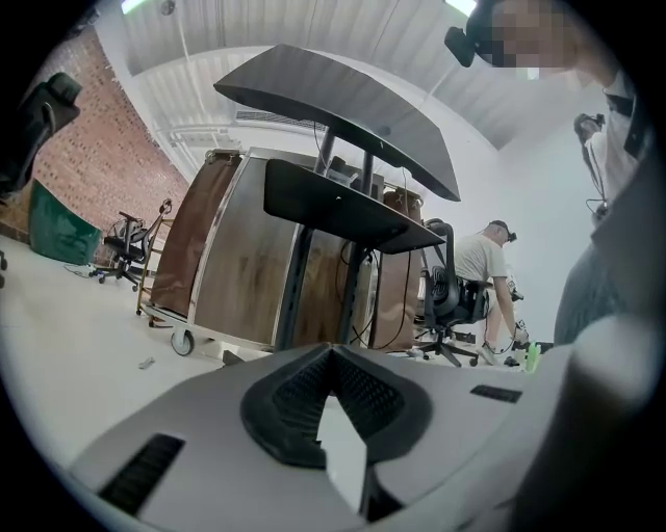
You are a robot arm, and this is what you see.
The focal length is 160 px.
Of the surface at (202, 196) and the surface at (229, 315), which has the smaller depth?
surface at (229, 315)
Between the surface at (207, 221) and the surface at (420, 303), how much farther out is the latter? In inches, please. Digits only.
15.5
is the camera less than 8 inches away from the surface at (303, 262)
No.
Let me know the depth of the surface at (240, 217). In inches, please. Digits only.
25.5
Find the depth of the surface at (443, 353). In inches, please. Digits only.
37.2
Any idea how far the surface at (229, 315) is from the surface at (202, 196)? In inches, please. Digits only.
25.8
